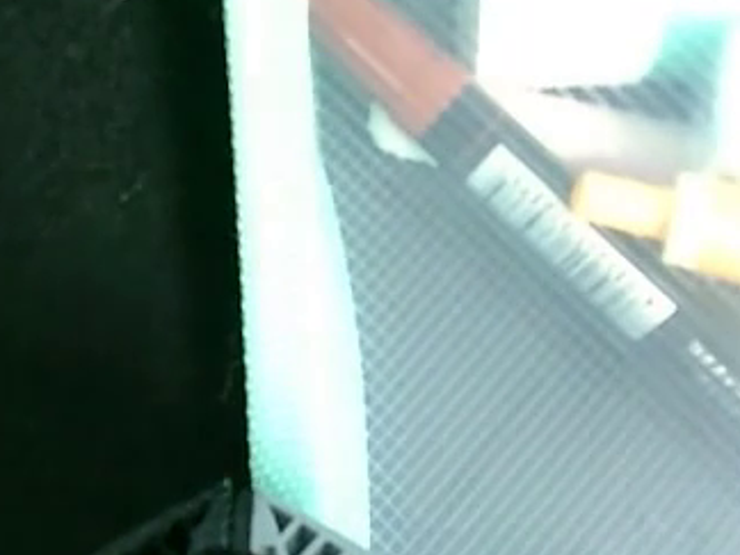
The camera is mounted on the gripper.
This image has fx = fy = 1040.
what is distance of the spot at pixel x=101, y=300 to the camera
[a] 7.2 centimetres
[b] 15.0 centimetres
b
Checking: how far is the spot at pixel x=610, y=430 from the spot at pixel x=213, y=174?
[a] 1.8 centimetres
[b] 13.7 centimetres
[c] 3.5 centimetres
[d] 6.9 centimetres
d
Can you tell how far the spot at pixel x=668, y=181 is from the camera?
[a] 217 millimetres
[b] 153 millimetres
b
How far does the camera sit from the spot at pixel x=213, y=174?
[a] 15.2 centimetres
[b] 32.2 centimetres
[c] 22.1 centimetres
a
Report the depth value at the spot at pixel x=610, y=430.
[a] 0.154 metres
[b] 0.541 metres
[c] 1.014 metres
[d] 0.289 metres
a
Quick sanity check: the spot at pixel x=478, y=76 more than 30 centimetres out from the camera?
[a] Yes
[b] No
b
